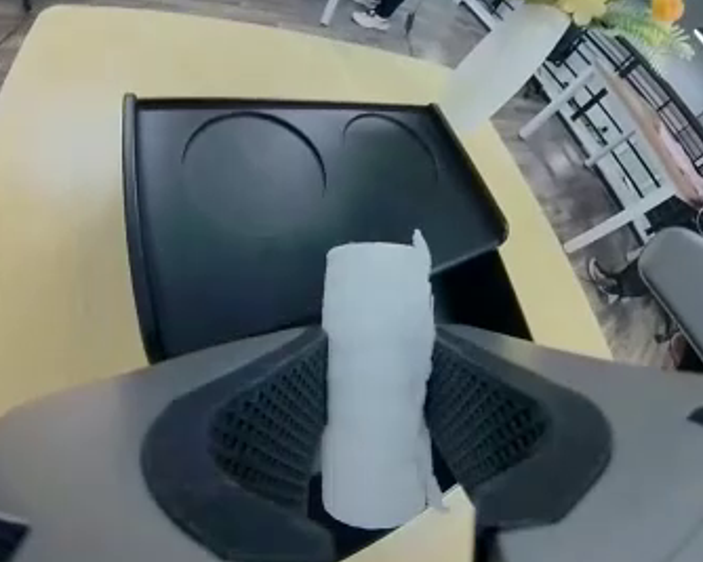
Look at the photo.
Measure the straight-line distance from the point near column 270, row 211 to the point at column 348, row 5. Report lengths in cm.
233.5 cm
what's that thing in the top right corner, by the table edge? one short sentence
It's a white vase with yellow and orange flowers in it.
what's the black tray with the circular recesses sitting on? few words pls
on the yellow table
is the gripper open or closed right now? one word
Closed
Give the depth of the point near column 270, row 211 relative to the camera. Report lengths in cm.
15.0 cm
